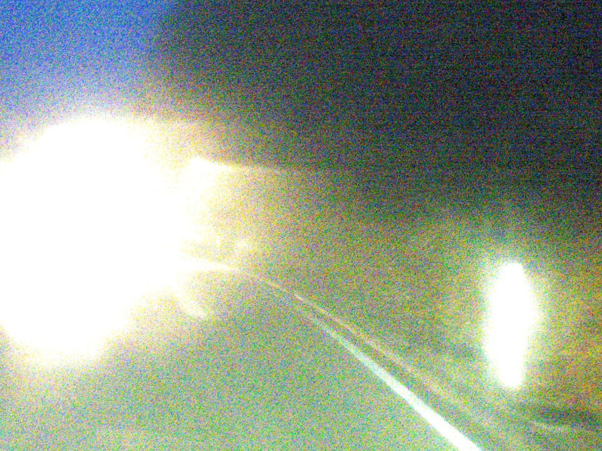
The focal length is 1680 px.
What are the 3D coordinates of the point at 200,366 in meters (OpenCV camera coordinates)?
(-0.99, 1.38, 16.48)

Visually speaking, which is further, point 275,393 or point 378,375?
point 378,375

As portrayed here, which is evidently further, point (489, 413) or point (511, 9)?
point (511, 9)

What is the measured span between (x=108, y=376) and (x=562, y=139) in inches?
526

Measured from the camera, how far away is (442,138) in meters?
37.0

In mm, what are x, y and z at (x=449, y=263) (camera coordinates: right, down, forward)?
(2704, 692, 30867)

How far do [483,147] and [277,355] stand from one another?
14796 millimetres

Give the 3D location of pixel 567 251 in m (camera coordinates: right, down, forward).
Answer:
(3.87, 0.37, 24.54)

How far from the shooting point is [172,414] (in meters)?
12.8

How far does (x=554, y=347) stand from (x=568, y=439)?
6.91 meters

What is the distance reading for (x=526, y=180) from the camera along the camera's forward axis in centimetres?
2966

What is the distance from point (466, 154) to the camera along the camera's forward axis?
117ft

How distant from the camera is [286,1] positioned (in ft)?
154

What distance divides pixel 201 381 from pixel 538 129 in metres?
15.2

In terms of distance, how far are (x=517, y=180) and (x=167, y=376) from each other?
15.4m

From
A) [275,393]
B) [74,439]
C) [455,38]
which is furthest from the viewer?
[455,38]

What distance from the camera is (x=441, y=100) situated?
129 feet

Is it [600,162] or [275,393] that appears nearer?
[275,393]

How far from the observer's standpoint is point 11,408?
43.4 ft

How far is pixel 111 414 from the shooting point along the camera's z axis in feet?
41.3

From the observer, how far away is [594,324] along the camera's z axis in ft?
60.4

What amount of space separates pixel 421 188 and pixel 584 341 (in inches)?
945

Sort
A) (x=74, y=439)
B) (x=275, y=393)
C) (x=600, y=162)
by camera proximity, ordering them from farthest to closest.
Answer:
(x=600, y=162) > (x=275, y=393) > (x=74, y=439)
